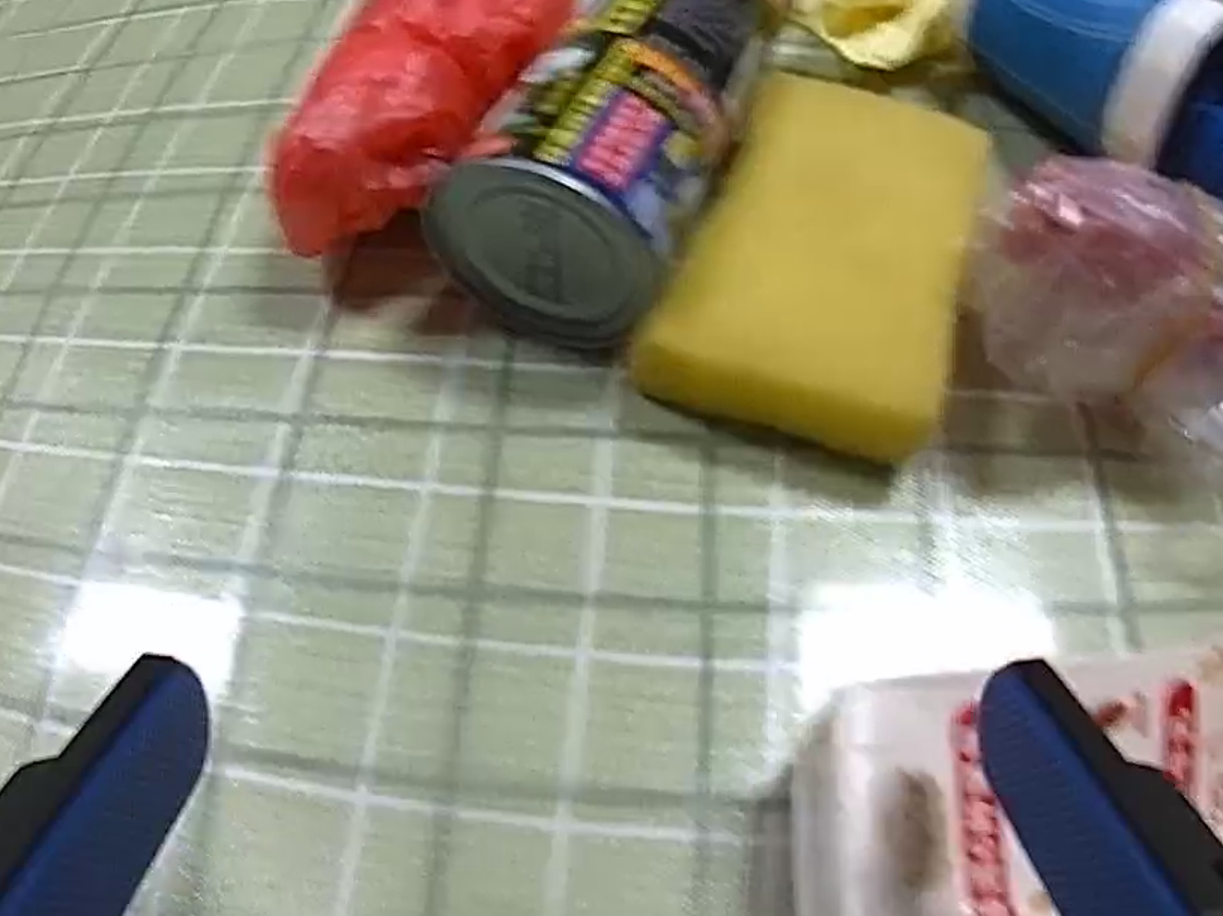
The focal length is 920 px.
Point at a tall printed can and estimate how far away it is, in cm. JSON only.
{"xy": [610, 129], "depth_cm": 18.5}
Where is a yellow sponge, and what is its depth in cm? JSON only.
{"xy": [812, 265], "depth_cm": 19.6}
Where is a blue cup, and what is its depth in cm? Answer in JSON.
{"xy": [1093, 32], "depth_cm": 20.5}
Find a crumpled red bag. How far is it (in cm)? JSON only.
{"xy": [413, 87], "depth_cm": 20.1}
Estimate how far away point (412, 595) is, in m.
0.180
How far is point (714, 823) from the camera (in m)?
0.151
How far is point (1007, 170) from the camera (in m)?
0.242
